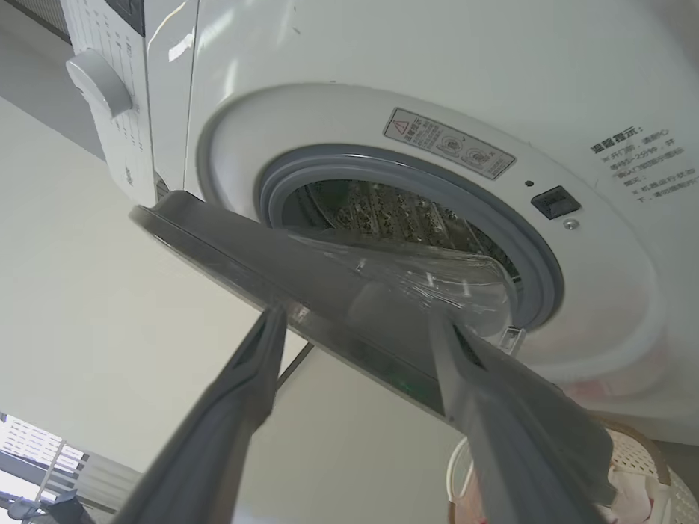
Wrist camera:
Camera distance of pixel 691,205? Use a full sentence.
Along the camera's viewing axis, pixel 691,205 is 17.6 cm out.
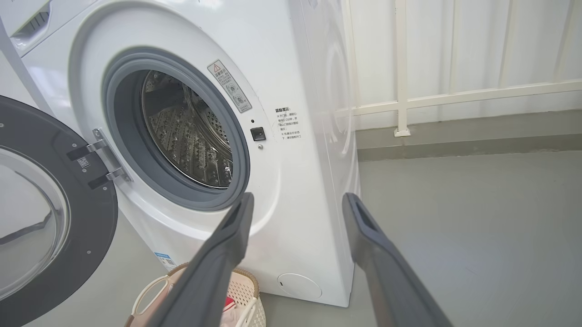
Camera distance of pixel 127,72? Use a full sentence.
Along the camera's viewing axis, pixel 127,72 is 37.8 cm out.
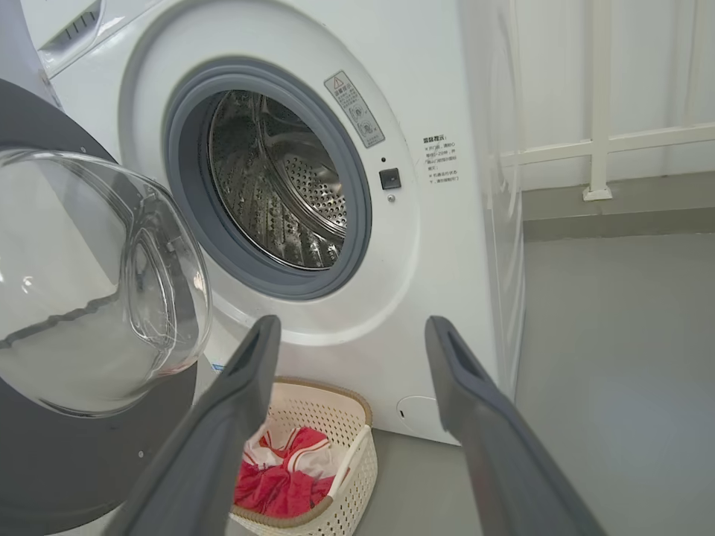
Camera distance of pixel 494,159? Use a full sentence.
Along the camera's viewing axis, pixel 494,159 is 40.4 cm out.
